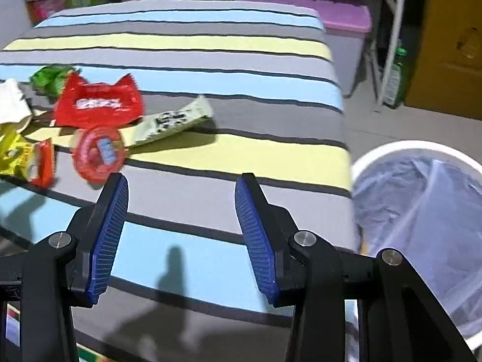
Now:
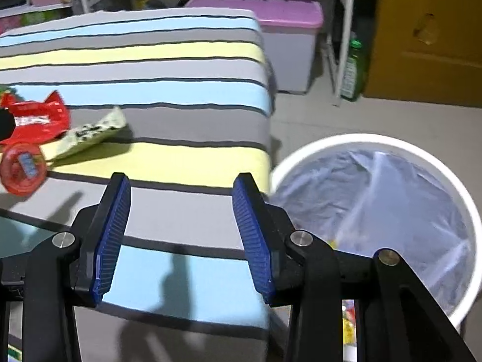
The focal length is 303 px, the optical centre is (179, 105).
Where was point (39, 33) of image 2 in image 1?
[96, 15]
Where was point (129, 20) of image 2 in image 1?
[193, 9]
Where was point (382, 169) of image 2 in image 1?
[438, 177]
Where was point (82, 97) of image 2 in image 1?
[155, 83]
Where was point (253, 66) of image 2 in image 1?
[326, 66]
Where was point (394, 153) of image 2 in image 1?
[450, 162]
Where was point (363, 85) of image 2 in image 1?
[404, 94]
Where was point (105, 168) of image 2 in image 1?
[188, 158]
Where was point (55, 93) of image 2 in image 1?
[128, 77]
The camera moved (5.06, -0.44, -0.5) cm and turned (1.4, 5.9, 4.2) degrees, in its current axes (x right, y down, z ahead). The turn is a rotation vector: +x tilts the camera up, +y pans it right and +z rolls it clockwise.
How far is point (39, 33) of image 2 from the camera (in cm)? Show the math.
Same point in image 1: (96, 15)
Lens distortion: too large to triangulate
Estimated depth ≈ 57.3 cm
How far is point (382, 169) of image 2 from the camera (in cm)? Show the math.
Same point in image 1: (438, 177)
Lens distortion: too large to triangulate
Estimated depth ≈ 28.6 cm
